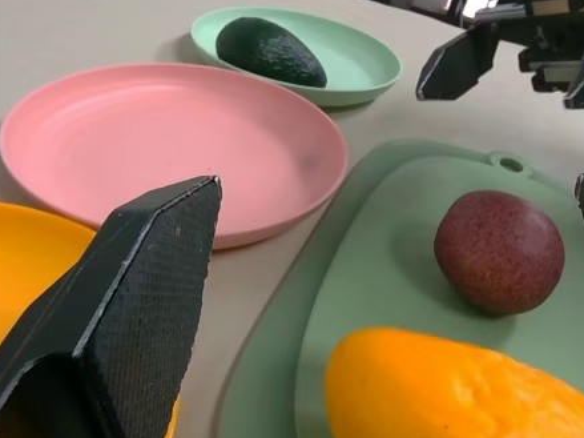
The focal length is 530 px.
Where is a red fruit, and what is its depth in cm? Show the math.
Pixel: (499, 245)
Opposite edges: (447, 211), (553, 290)
Apparent size = √((553 − 447)² + (290 − 211)²) = 132 px
Physical size ≈ 6.0 cm
Distance from the camera = focal length × physical size / apparent size = 530 × 6.0 / 132 = 24.1 cm
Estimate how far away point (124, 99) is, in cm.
35.4
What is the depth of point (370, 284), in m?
0.253
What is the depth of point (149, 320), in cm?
6.9
